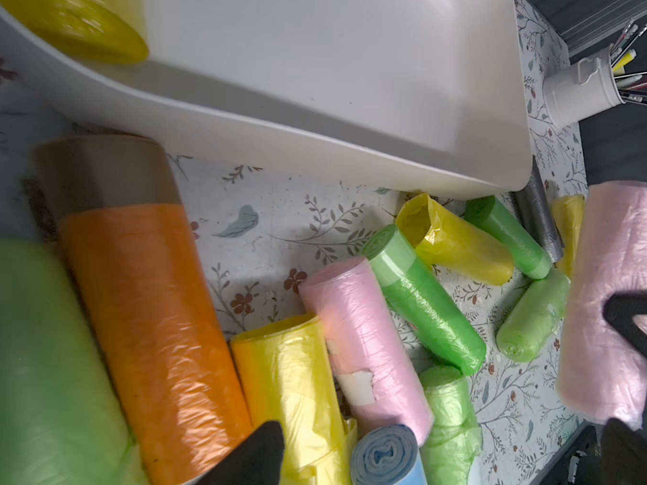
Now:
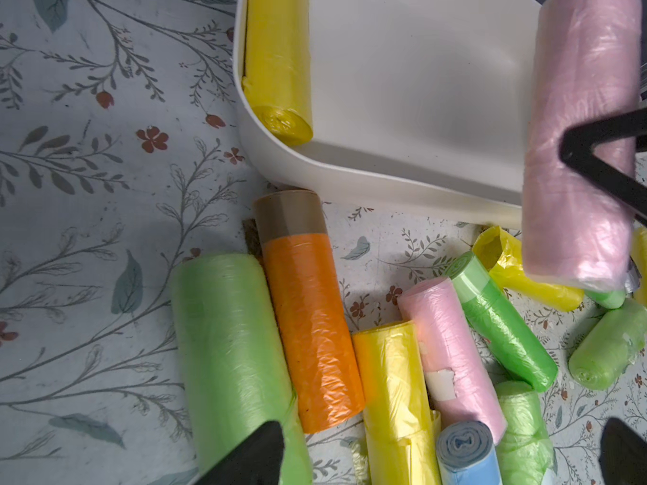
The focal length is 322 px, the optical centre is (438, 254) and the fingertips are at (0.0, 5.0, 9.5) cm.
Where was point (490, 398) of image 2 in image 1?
[415, 394]
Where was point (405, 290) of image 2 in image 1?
[310, 274]
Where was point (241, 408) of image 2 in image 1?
out of view
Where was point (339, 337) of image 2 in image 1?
[205, 352]
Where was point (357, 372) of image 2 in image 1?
[239, 392]
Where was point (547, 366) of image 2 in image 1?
[476, 348]
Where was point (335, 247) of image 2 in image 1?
[203, 220]
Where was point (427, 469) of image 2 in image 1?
out of view
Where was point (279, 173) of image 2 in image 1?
[84, 109]
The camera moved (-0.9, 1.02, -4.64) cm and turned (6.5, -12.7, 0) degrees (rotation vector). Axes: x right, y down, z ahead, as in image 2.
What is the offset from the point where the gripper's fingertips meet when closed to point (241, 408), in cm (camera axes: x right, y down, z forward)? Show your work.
Same point in image 1: out of view, so can't triangulate
Depth by eye: about 17.0 cm
Right of the camera: about -10.5 cm
Down from the camera: about 7.7 cm
From the fingertips = (right, down, depth) - fingertips = (-10.5, 7.7, 17.0) - (0.0, 5.0, 9.5) = (-10.5, 2.7, 7.5) cm
Between the fingers? no
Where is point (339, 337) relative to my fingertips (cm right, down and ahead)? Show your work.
Same point in image 1: (205, 352)
Lens distortion: small
Corrected for the turn = (205, 352) rotated by (-6.5, 12.7, 0) degrees = (294, 379)
Parallax in x = 294 - 339 = -45 px
Pixels from centre = 294 - 438 = -144 px
Depth = (focal length * move right - pixels from centre * move ahead) / parallax = (322 * (-0.9) - (-144) * (-4.64)) / (-45) = (-289.8 - 668.16) / (-45) = -957.96 / (-45) = 21.3 cm
Right of the camera: about -6.6 cm
Down from the camera: about 5.2 cm
From the fingertips = (right, down, depth) - fingertips = (-6.6, 5.2, 21.3) - (0.0, 5.0, 9.5) = (-6.6, 0.2, 11.8) cm
Between the fingers? no
